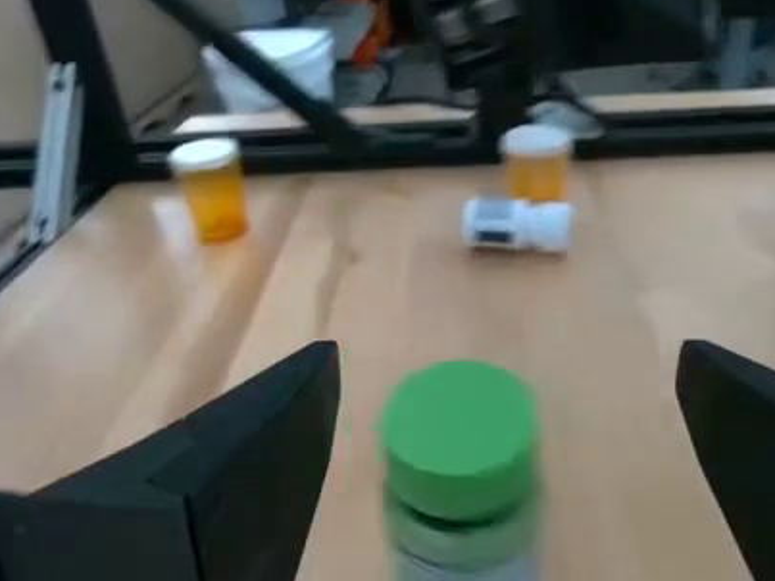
Numbering the items starting from the image's left edge, which gets number 1, the green cap @ 458,424 or the white cap @ 206,154?

the white cap

Which thirds line would the white cap @ 206,154 have to cross the centre of the frame to reach: right or left?

right

Does `assert z(the green cap @ 458,424) <= z(the white bottle @ 506,224)` pass, with z the distance along the camera's optical axis?

yes

